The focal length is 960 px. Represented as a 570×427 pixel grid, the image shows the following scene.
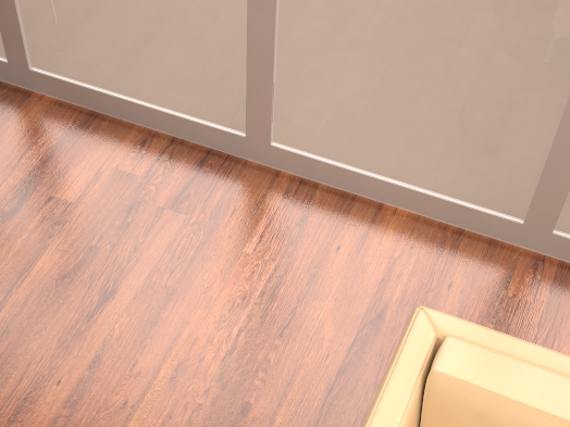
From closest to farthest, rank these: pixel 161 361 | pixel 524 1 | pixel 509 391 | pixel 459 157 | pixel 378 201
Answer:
pixel 509 391 → pixel 524 1 → pixel 161 361 → pixel 459 157 → pixel 378 201

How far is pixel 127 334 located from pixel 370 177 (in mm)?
1020

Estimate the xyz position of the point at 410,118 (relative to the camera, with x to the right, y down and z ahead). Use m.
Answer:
(0.40, -0.30, 3.19)

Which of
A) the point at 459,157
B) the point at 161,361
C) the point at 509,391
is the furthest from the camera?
the point at 459,157

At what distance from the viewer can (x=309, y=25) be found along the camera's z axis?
3.09 m

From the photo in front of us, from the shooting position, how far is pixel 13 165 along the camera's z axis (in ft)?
11.7

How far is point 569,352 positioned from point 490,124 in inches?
30.2

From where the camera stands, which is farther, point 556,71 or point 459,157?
point 459,157

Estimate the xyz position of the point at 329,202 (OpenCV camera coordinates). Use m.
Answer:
(0.16, -0.04, 3.50)

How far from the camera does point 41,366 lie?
2.97 meters

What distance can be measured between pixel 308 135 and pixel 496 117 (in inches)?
26.5

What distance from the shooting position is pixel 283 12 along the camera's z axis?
310 cm

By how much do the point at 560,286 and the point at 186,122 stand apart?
145 cm

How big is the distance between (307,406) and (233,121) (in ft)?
3.71

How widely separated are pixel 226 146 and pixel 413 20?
0.95 metres

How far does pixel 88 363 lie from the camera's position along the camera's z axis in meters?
2.99

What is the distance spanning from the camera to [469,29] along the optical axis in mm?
2883

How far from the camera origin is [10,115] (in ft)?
12.3

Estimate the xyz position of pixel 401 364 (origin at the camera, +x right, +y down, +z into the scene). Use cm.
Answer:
(25, 33, 209)

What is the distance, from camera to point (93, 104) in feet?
12.3

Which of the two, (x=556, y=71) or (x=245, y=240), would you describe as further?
(x=245, y=240)

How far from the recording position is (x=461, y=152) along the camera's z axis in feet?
10.5

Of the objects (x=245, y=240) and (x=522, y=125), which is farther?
(x=245, y=240)
